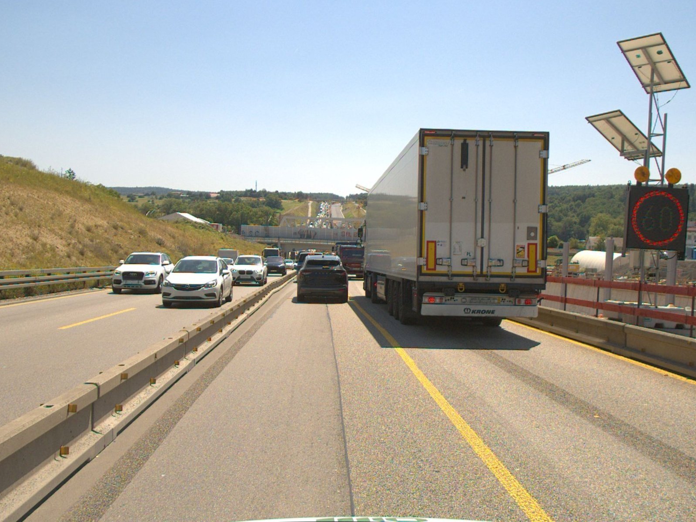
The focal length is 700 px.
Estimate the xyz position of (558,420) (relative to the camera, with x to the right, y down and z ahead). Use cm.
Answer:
(206, 149, 694)

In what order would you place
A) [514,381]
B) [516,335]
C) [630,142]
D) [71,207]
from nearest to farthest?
[514,381] < [516,335] < [630,142] < [71,207]

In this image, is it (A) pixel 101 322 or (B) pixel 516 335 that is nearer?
(B) pixel 516 335

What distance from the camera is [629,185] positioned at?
16059mm

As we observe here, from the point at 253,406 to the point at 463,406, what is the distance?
2174 millimetres

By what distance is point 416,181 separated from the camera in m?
14.3

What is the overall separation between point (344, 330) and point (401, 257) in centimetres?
267

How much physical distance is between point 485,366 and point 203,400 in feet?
14.9

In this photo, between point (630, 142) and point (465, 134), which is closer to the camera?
point (465, 134)

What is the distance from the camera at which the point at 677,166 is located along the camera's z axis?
53.0 feet

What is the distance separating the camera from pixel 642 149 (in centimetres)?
1681

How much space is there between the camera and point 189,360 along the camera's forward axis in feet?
30.5

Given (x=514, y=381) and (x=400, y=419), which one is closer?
(x=400, y=419)

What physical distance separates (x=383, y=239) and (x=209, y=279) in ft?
18.0

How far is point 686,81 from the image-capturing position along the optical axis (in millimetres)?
16709

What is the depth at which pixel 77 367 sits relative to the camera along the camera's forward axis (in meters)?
9.46

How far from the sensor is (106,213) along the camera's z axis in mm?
68073

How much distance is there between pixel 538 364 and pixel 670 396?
2489mm

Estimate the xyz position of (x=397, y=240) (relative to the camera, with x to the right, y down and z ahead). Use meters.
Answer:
(1.24, -0.49, 17.64)

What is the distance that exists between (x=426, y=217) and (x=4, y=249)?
2735cm

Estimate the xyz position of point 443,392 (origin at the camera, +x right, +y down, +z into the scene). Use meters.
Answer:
(1.10, 1.46, 8.19)

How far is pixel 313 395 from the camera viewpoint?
26.1 ft

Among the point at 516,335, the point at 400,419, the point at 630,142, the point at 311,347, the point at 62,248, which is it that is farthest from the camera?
the point at 62,248
